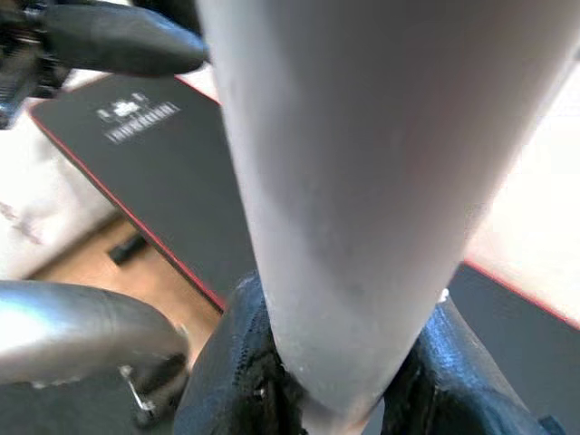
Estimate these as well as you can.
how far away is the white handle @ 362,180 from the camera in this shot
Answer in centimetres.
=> 3.9
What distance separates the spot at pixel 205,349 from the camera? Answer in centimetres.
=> 6.5
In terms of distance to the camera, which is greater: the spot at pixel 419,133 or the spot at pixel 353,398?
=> spot at pixel 353,398
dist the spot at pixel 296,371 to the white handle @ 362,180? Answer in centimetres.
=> 3.9
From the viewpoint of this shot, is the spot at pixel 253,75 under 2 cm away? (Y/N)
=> N
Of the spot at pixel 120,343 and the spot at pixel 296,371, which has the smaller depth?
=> spot at pixel 296,371
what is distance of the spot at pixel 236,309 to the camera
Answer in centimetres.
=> 6.8
